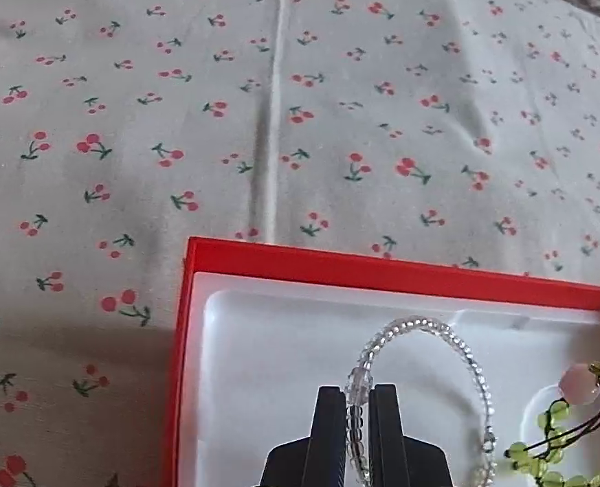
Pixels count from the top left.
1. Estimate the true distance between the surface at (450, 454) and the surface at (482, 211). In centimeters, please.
14.1
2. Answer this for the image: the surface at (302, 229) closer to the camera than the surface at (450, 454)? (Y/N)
N
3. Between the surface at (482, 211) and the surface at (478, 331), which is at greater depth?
surface at (482, 211)
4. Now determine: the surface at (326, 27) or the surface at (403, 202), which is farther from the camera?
surface at (326, 27)
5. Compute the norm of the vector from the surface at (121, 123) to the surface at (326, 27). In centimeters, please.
15.4
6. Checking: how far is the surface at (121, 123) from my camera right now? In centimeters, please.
23.7
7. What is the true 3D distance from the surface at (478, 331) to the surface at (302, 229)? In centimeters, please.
8.9
